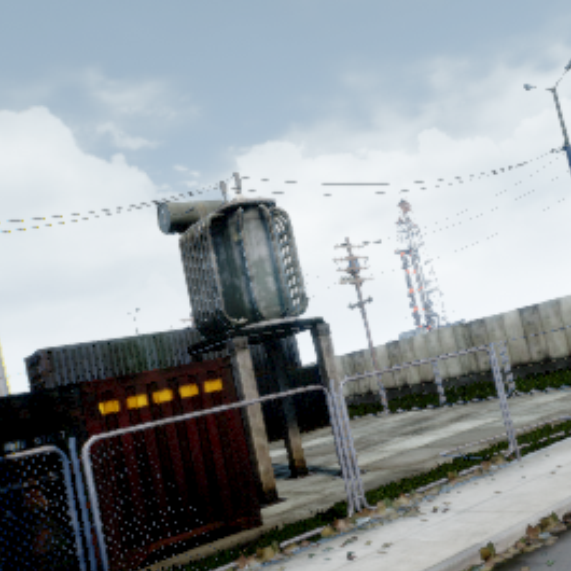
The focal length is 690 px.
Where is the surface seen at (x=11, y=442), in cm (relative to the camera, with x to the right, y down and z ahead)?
(-381, 229, 1056)

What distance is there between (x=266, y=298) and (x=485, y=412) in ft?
34.5

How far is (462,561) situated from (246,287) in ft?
29.9

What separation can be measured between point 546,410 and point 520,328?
16.4 metres

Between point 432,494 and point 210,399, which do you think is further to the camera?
point 210,399

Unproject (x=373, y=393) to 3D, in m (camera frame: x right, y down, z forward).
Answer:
(6.05, 7.22, 44.95)

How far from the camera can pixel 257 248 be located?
15.6 metres

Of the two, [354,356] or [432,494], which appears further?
[354,356]

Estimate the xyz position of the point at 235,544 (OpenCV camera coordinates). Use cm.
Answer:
(-73, 427, 1150)

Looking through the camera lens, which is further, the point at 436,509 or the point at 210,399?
the point at 210,399

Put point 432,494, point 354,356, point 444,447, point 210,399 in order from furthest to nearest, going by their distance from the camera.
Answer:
point 354,356 → point 444,447 → point 210,399 → point 432,494

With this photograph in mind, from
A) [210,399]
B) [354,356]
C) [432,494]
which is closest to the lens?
[432,494]

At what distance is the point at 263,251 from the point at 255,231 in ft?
1.54

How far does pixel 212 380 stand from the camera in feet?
40.6

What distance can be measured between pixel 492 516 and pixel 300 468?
881 centimetres

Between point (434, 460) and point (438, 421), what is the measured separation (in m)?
8.57

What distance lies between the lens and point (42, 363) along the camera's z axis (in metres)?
29.9

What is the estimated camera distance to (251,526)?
474 inches

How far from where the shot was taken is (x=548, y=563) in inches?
275

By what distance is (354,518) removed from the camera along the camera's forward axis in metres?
10.1

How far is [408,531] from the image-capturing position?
9123 millimetres

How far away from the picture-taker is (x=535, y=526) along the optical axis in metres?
8.02

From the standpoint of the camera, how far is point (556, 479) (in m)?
9.88
